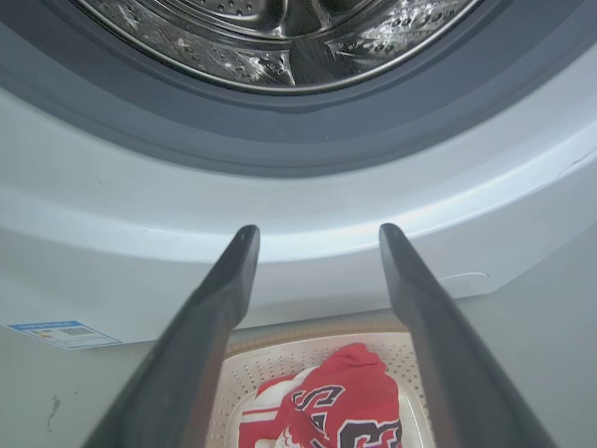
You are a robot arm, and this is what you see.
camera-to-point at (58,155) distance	7.1 inches
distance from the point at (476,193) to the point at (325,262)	5.5 inches
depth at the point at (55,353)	17.3 inches
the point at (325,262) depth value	11.1 inches
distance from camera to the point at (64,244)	8.6 inches
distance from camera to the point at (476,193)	9.3 inches
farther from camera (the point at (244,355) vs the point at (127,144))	the point at (244,355)
